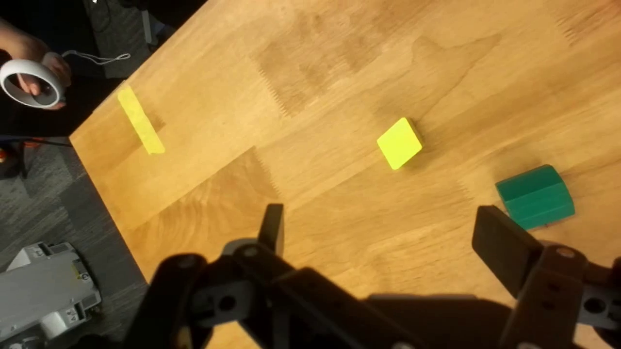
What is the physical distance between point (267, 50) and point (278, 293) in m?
0.298

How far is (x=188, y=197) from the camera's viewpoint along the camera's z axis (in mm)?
409

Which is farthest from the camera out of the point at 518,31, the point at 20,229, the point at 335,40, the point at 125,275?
the point at 20,229

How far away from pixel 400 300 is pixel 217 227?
33.0cm

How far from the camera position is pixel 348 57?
1.043 ft

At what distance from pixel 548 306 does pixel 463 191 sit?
0.749ft

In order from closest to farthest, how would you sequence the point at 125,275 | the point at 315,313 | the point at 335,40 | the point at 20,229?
1. the point at 315,313
2. the point at 335,40
3. the point at 125,275
4. the point at 20,229

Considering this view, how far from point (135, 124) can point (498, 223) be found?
1.334ft

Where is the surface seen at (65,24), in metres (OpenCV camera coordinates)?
(-0.904, -0.560, 1.309)

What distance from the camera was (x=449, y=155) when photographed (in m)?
0.300

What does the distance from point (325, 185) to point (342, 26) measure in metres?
0.145

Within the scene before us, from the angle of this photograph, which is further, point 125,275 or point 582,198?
point 125,275

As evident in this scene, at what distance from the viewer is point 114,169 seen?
0.446m

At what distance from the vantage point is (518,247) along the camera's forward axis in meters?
0.127

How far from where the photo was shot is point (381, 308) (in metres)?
0.088

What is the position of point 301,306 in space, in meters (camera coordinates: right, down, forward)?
(-0.002, 0.031, 0.085)

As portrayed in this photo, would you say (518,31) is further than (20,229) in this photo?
No

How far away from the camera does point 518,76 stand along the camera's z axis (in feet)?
0.896

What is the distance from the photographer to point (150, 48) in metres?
1.276

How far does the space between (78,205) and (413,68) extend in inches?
69.29

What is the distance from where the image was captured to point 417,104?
11.91 inches

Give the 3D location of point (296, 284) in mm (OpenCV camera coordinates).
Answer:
(-4, 28, 92)
